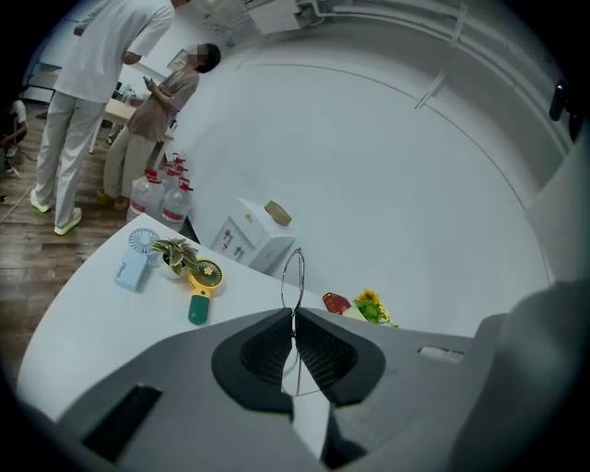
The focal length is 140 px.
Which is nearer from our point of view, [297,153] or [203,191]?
[297,153]

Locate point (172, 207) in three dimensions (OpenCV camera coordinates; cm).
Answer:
(-113.6, -27.5, 104.2)

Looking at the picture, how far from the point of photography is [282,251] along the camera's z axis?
87.9 centimetres

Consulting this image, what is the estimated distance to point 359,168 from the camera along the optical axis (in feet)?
2.440

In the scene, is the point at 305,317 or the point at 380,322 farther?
the point at 380,322

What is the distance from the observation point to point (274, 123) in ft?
3.309

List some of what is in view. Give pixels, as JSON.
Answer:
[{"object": "thin wire glasses", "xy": [292, 274]}]

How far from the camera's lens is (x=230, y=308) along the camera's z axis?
0.964ft

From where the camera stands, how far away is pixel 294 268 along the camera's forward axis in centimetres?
87.3

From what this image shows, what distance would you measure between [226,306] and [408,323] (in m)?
0.920

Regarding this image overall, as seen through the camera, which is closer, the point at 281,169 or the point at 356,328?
the point at 356,328

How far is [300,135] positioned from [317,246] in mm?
825

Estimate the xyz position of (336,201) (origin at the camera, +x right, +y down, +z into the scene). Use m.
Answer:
(0.249, -0.212, 0.789)

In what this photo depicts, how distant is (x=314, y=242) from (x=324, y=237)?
0.070 meters

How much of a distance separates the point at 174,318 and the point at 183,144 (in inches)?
109.84

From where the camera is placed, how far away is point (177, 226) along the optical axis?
1.183 meters

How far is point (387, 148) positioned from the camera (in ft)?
2.218

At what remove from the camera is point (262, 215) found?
2.269 feet
